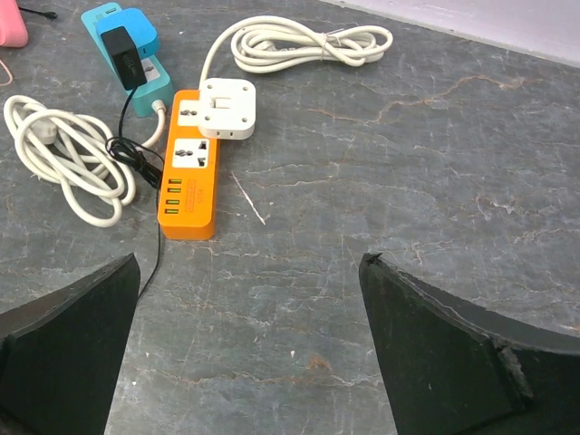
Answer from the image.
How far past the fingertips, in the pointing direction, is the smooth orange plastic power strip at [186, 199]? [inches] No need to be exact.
6 in
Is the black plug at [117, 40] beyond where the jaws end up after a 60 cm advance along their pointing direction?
No
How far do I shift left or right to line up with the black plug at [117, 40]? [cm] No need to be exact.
Left 13 cm
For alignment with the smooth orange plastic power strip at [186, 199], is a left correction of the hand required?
Yes
